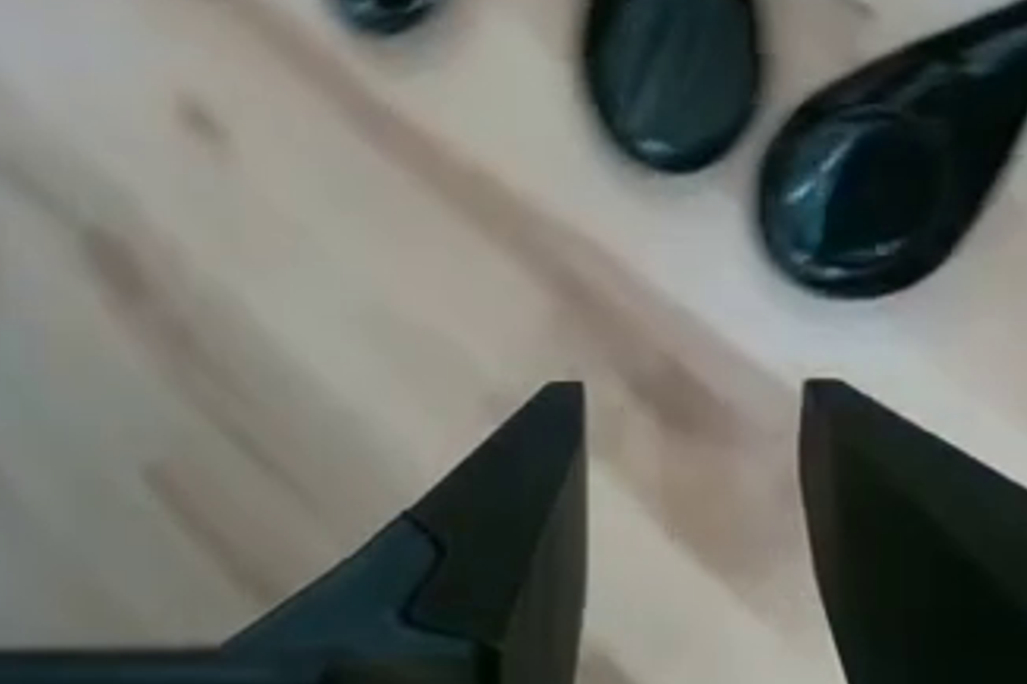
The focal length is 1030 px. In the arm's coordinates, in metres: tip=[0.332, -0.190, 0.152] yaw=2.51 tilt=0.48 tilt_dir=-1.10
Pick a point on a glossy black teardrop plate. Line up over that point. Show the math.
Glossy black teardrop plate: pixel (893, 146)
Where the gripper would land: (925, 259)
Offset right in the picture ≈ -0.007 m
Offset up in the picture ≈ 0.025 m
Picture right, in the arm's axes = (cos(yaw), sin(yaw)) = (cos(2.51), sin(2.51)) = (-0.807, 0.590)
Picture up, in the arm's axes = (-sin(yaw), cos(yaw)) = (-0.590, -0.807)
Move = offset right × picture right + offset up × picture up = -0.007 × (-0.807, 0.590) + 0.025 × (-0.590, -0.807) = (-0.009, -0.024) m
Target = tip + move = (0.332, -0.190) + (-0.009, -0.024) = (0.323, -0.214) m
Distance to move = √((-0.009)² + (-0.024)²) = 0.026 m
Lined up to begin with (within 0.02 m)? 0.026 ≥ 0.02, so no
